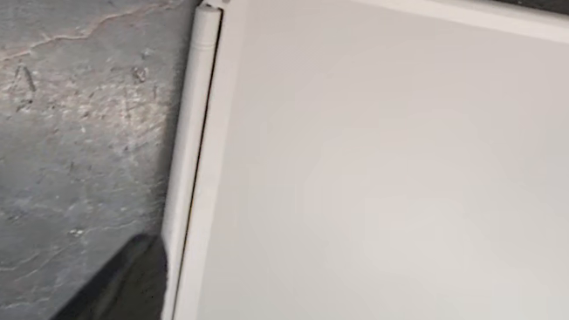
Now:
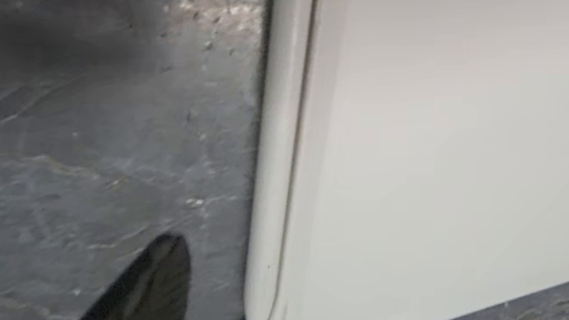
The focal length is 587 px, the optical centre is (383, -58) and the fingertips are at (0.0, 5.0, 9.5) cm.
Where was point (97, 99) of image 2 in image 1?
[5, 155]
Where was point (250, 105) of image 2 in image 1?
[118, 155]
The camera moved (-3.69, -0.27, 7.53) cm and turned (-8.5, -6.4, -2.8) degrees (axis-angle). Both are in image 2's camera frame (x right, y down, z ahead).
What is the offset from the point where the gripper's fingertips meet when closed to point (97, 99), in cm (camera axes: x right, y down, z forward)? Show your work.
Match in image 1: (5, 155)
Lens distortion: small, but non-square pixels can throw off triangulation
Depth ≈ 12.0 cm
Right of the camera ≈ -5.9 cm
Down from the camera ≈ 3.0 cm
From the fingertips = (right, down, depth) - fingertips = (-5.9, 3.0, 12.0) - (0.0, 5.0, 9.5) = (-5.9, -2.0, 2.5) cm
Between the fingers? no
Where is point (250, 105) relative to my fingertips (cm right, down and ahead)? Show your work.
Match in image 1: (118, 155)
Lens distortion: small, but non-square pixels can throw off triangulation
Depth ≈ 13.5 cm
Right of the camera ≈ -3.1 cm
Down from the camera ≈ 3.5 cm
From the fingertips = (right, down, depth) - fingertips = (-3.1, 3.5, 13.5) - (0.0, 5.0, 9.5) = (-3.1, -1.5, 4.0) cm
Between the fingers? no
